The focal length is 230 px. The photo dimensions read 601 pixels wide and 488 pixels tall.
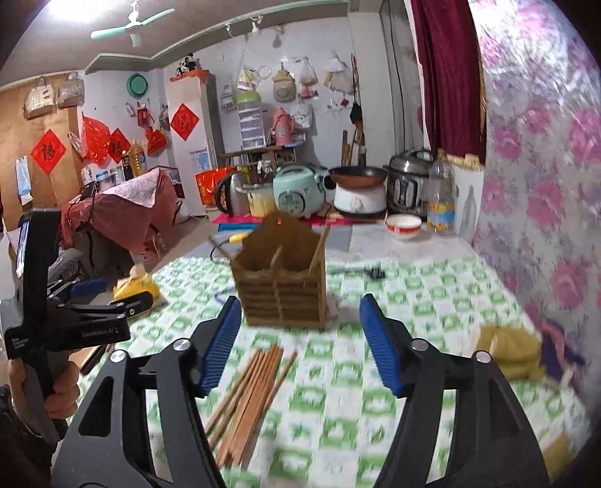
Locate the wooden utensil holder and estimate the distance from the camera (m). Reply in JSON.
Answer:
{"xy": [282, 289], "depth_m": 0.354}

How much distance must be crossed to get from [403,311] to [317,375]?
203 millimetres

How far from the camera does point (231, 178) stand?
1.092 meters

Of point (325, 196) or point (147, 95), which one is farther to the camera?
point (147, 95)

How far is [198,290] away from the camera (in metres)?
0.517

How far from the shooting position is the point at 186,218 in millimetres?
2671

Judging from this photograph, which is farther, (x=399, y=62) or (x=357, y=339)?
(x=399, y=62)

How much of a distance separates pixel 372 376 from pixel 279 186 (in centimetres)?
82.3

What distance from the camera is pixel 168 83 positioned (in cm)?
188.8

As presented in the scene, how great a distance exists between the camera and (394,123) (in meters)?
1.899

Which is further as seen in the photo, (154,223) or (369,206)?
(154,223)

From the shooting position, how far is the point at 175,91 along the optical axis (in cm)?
192.0

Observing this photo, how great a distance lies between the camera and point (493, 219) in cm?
49.5

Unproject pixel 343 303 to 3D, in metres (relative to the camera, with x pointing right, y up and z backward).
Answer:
(0.084, -0.122, -0.434)

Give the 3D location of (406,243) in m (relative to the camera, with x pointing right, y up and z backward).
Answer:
(0.333, -0.009, -0.677)

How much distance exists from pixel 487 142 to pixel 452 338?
1.763ft

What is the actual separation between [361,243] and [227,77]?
2.558 m

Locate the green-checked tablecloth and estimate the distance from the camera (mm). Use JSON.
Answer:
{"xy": [338, 420], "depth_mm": 210}

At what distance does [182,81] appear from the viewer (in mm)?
1857
